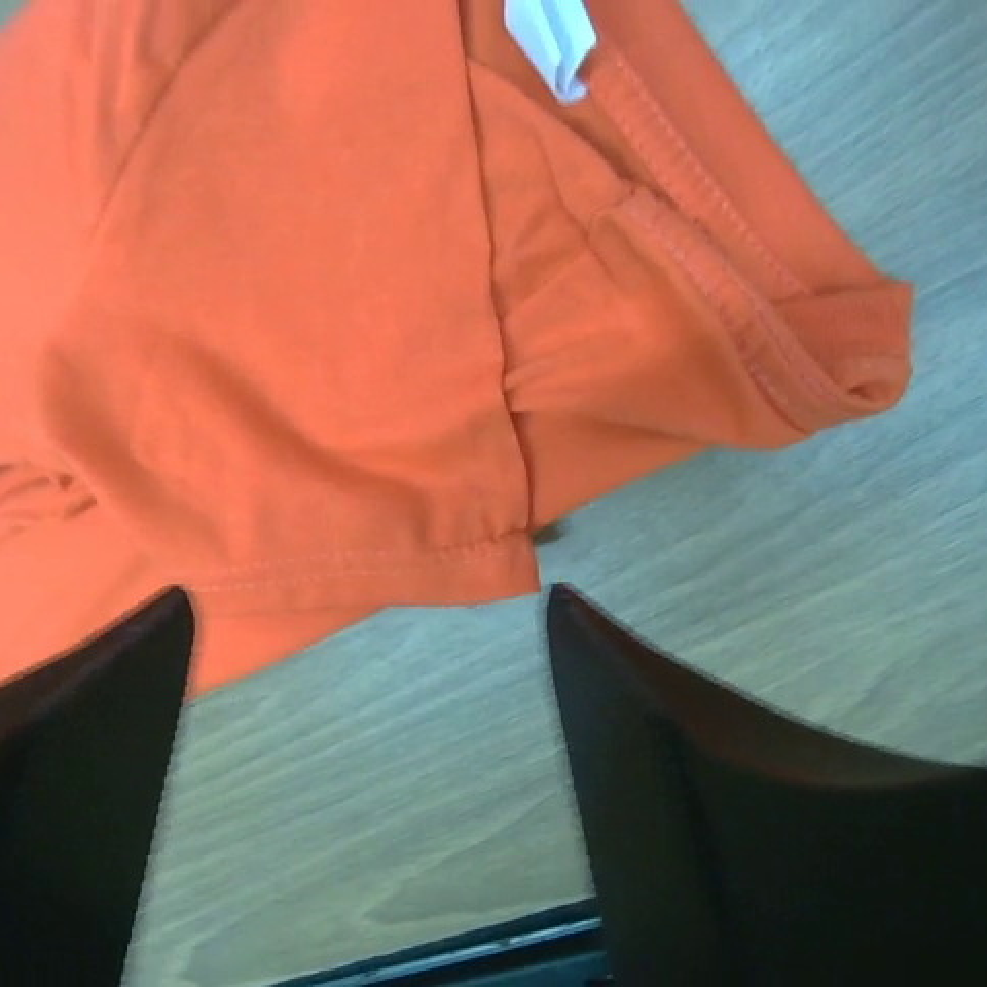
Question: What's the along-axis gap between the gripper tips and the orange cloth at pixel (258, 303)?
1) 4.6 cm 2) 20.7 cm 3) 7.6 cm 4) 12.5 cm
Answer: 4) 12.5 cm

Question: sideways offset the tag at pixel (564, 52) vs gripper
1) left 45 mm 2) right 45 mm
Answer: 2) right 45 mm

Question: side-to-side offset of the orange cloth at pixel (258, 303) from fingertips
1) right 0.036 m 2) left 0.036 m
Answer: 2) left 0.036 m

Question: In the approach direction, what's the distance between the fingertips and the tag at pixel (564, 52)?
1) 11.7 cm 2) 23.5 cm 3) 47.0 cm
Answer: 1) 11.7 cm

